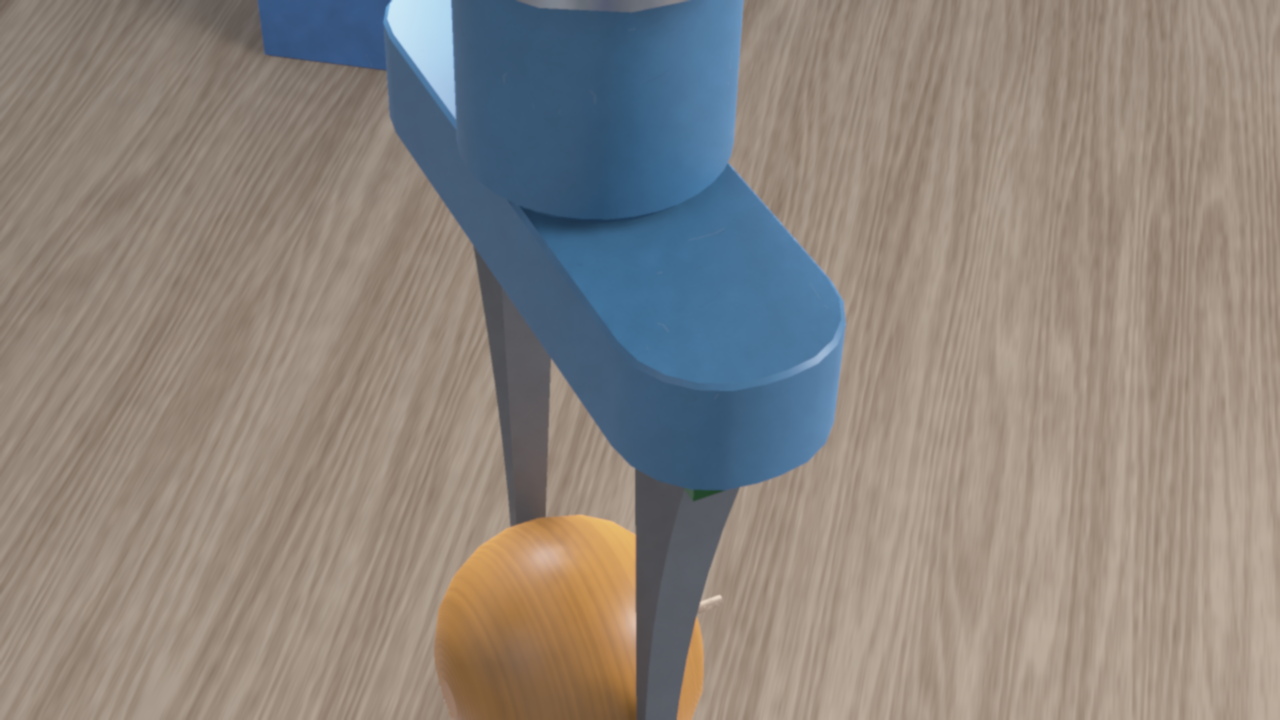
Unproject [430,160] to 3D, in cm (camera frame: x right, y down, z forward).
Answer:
(-4.2, -4.0, 41.4)

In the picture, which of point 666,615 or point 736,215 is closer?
point 736,215

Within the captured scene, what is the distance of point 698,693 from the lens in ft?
1.558

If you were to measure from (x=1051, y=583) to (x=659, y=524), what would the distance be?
1.277 meters

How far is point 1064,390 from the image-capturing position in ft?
5.893

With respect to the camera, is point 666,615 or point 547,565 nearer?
point 666,615

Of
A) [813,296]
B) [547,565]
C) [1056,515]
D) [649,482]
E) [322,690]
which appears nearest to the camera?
[813,296]

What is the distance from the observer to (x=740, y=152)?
2.058 m

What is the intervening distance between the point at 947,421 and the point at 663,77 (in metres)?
1.441

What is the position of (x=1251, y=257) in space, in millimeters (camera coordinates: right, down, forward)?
(573, -96, 1939)

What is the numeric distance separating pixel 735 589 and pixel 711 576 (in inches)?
0.90

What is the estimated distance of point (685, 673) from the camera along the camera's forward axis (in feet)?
1.525

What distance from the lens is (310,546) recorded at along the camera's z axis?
5.405 ft

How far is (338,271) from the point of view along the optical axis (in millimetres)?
1910

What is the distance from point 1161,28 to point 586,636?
1923mm

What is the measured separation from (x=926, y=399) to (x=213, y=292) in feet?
2.134

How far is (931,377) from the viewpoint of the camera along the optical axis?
180.7cm

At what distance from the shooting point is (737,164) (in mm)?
2043

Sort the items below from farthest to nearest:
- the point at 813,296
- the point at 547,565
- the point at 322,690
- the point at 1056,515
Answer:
the point at 1056,515
the point at 322,690
the point at 547,565
the point at 813,296

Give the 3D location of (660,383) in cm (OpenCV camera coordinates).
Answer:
(0.3, 0.4, 34.2)

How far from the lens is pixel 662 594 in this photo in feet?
1.352

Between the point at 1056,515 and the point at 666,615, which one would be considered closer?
the point at 666,615

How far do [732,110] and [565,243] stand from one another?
0.039 m
